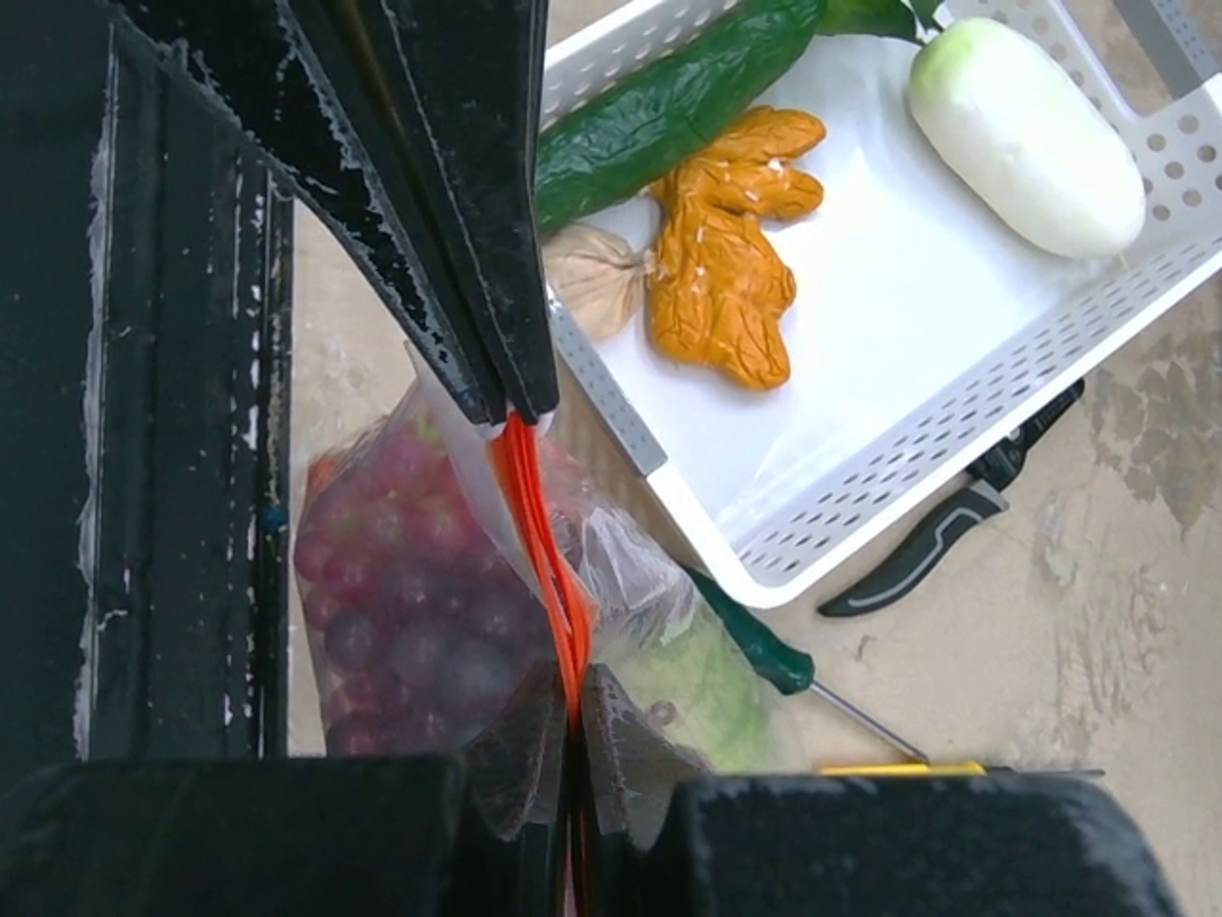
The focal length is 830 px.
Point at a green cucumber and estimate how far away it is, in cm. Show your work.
Position in the image: (653, 119)
Endpoints: (650, 63), (703, 145)
Size in the image = sqrt((703 - 650)^2 + (145 - 63)^2) = 98 px
Physical size: about 3.8 cm
Depth = focal length * physical size / size in the image = 830 * 3.8 / 98 = 32.2 cm
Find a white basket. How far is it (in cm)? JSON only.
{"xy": [946, 325], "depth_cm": 39.5}
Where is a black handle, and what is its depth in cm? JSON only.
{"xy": [974, 501], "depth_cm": 38.5}
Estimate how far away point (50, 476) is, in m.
0.33
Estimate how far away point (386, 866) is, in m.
0.03
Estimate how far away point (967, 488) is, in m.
0.39
